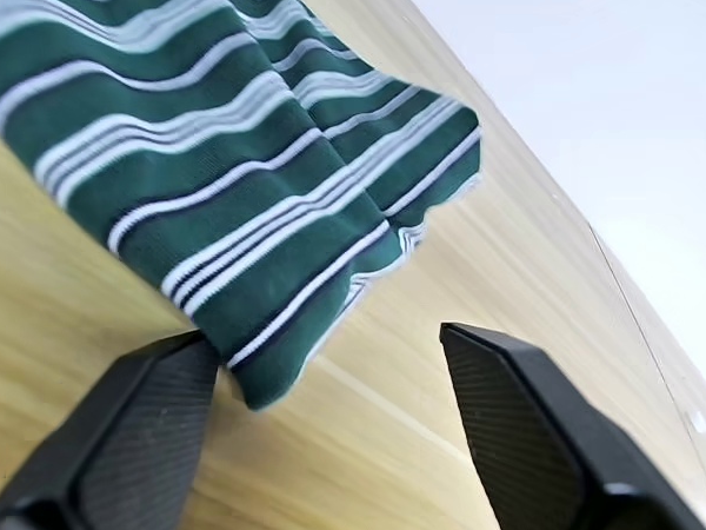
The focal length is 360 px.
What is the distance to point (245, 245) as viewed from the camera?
0.103 meters

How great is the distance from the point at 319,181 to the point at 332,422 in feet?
0.279

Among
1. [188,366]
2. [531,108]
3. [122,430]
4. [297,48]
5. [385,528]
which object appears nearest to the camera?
[122,430]

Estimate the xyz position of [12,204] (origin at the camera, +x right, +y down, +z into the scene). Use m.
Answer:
(-0.086, -0.015, 0.089)

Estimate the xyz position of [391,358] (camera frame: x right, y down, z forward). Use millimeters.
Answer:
(15, 38, 141)

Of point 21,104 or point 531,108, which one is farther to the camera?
point 531,108

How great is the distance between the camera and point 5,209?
87mm

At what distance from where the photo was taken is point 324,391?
0.115m

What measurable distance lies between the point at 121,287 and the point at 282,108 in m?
0.085

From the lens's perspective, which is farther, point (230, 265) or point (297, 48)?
point (297, 48)

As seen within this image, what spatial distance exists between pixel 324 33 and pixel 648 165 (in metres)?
0.456

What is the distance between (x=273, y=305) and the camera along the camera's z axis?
0.099 m

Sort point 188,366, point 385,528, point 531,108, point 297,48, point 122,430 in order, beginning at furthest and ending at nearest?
point 531,108, point 297,48, point 385,528, point 188,366, point 122,430

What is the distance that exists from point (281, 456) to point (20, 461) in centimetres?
5.9

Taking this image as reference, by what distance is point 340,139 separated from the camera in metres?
0.165

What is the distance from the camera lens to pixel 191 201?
0.334ft

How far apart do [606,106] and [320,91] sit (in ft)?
1.338

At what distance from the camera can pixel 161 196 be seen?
0.098 m

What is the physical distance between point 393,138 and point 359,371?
11.4cm

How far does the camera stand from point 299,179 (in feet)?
0.429

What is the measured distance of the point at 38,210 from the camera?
0.091 m

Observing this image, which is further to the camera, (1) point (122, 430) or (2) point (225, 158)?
(2) point (225, 158)

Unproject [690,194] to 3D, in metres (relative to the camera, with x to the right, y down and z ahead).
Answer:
(0.419, -0.086, 0.456)
